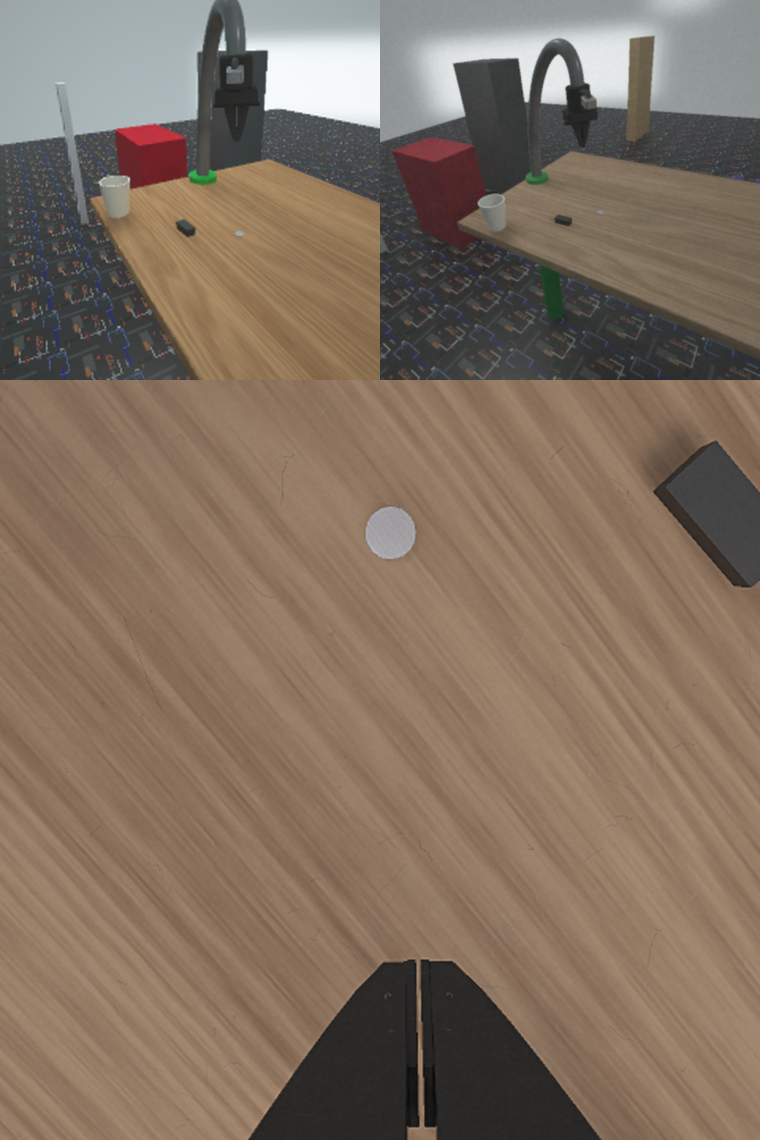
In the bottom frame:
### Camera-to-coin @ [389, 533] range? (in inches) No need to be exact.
about 12 in

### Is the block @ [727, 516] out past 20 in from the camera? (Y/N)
N

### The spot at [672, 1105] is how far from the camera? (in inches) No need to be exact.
about 14 in

